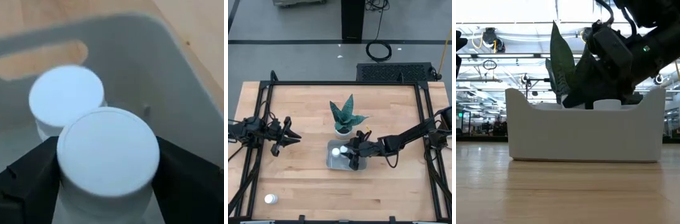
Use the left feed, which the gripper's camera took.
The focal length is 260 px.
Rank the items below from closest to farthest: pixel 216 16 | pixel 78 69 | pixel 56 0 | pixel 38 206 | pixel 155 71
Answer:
1. pixel 38 206
2. pixel 78 69
3. pixel 155 71
4. pixel 216 16
5. pixel 56 0

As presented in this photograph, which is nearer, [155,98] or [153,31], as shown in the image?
[153,31]

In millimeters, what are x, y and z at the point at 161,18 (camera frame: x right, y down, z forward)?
(49, -95, 269)

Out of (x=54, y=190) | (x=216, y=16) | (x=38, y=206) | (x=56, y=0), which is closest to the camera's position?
(x=38, y=206)

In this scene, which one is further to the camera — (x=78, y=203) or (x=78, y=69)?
(x=78, y=69)

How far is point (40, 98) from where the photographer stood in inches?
4.70

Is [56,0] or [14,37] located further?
[56,0]

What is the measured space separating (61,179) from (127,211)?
0.084 feet

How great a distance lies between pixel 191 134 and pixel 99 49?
6.9 centimetres

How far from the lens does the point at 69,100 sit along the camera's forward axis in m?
0.118

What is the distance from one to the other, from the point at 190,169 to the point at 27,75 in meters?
0.121

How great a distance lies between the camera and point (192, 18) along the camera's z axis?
266 mm

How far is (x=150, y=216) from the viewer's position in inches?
6.21

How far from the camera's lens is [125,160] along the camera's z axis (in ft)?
0.295

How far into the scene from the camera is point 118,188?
0.277 ft

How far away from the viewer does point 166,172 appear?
0.090m

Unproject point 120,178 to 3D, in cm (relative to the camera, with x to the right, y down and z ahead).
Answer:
(0.2, 2.1, 8.6)

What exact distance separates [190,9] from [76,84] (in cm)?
20.1

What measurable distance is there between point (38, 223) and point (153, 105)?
117mm

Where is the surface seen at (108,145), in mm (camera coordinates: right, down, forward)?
(-2, 12, 93)

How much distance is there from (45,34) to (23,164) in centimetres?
8.9

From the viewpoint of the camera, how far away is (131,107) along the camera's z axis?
0.622ft

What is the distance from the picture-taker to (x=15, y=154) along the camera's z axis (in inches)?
7.17
